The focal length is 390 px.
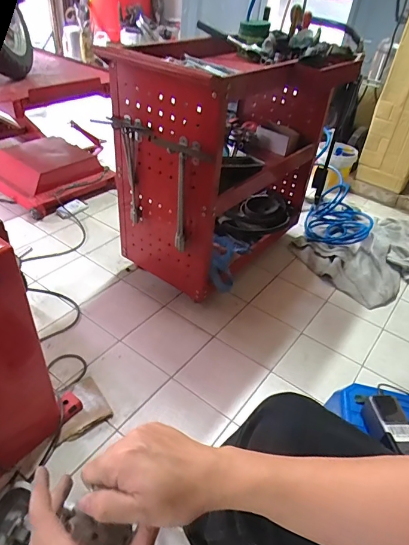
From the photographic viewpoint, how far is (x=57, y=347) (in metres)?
1.143

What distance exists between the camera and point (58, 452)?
35.85 inches

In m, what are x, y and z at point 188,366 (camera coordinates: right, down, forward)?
(-0.047, 0.271, 1.129)

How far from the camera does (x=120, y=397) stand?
1.028 metres

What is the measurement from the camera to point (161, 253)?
1271 mm

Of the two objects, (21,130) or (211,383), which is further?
(21,130)

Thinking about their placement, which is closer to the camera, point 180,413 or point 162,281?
point 180,413

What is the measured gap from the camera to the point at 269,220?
5.271 feet

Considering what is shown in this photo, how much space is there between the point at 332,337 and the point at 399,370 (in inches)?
8.42

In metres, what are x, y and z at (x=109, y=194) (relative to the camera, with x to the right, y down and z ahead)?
(-0.462, -0.378, 1.902)

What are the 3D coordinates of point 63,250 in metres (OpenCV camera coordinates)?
(-0.551, -0.085, 1.537)

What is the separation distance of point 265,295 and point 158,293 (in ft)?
1.257

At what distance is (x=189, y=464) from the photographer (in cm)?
32.0

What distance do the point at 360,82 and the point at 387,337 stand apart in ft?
4.579

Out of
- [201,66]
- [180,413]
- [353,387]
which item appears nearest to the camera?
[353,387]

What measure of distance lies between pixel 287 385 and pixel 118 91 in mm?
926

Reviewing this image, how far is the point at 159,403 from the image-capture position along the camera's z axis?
39.54 inches

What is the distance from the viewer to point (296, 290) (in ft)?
4.838

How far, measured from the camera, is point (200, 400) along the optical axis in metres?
1.048

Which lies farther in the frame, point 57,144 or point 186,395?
point 57,144

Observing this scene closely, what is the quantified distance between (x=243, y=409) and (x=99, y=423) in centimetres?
36.5

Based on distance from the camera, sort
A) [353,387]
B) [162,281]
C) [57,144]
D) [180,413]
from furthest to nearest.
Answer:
[57,144] → [162,281] → [180,413] → [353,387]

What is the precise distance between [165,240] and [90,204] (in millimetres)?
738
